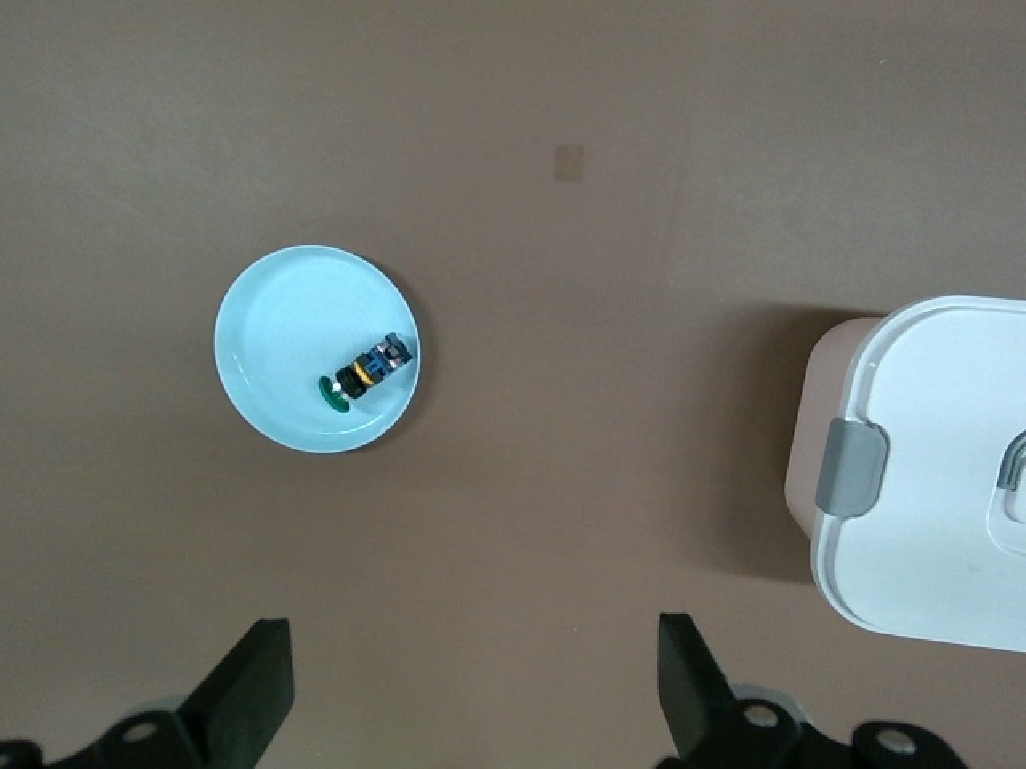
> Checking: how far is the plate at (282, 330) from the box at (948, 465)? In cm, please.
approximately 52.8 centimeters
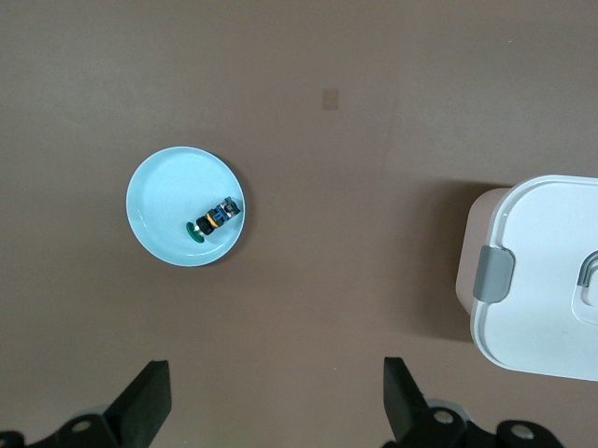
> Checking: how far is the plate at (164, 196) from the switch at (212, 220)? In cm, please.
approximately 9.8 centimeters
